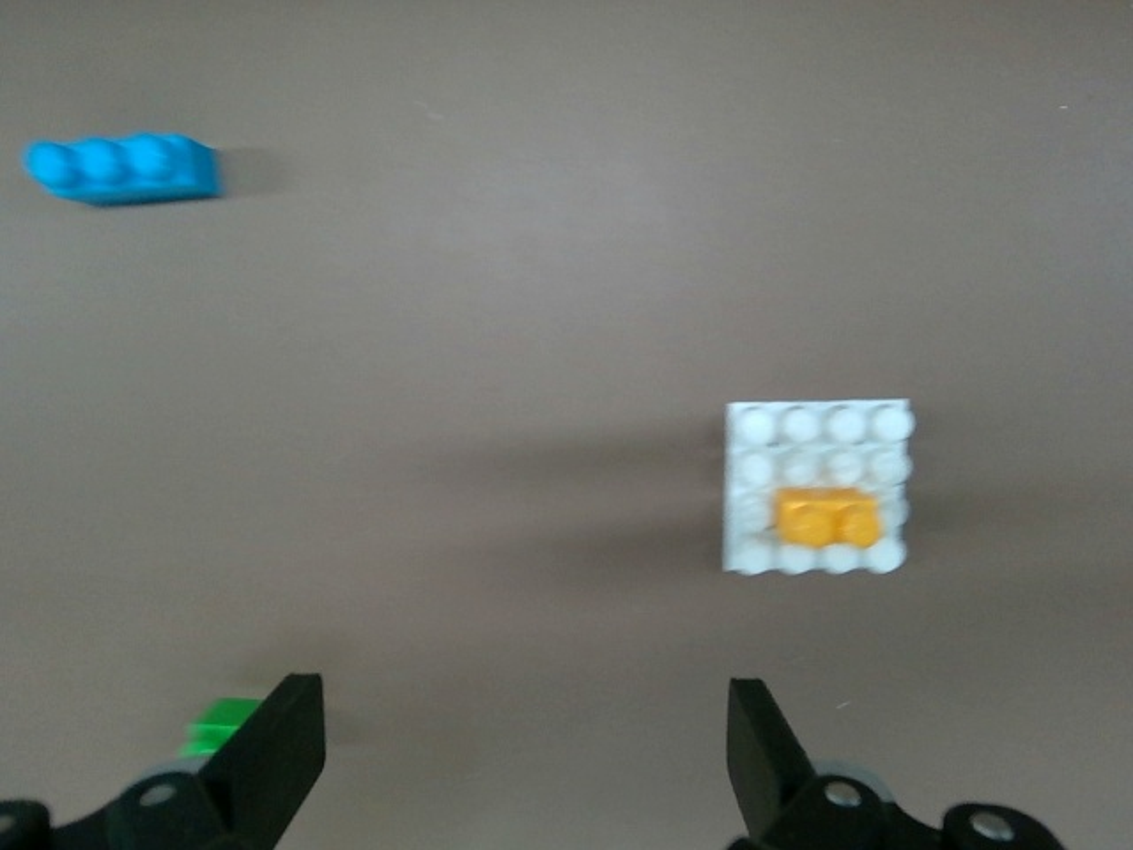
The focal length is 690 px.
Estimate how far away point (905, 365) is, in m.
0.491
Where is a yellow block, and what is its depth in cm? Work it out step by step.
Location: (816, 517)
Edge pixels: (776, 517), (878, 517)
Size in the image = 878 - 776 = 102 px
Real size ~ 6.6 cm
Depth = focal length * real size / size in the image = 690 * 6.6 / 102 = 44.6 cm
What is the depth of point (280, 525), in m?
0.525
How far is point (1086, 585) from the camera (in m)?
0.516
